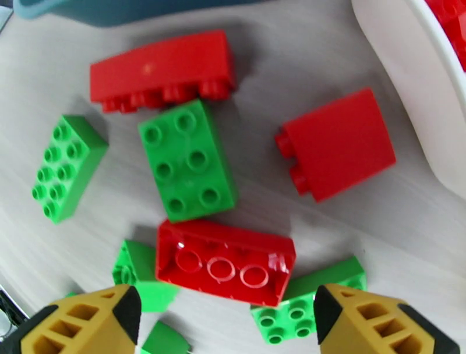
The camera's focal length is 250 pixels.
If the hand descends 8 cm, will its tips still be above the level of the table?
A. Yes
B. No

B

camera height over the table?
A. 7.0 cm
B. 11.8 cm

B

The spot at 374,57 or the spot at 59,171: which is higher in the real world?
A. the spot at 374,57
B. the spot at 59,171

B

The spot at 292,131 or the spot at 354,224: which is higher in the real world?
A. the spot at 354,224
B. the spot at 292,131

B

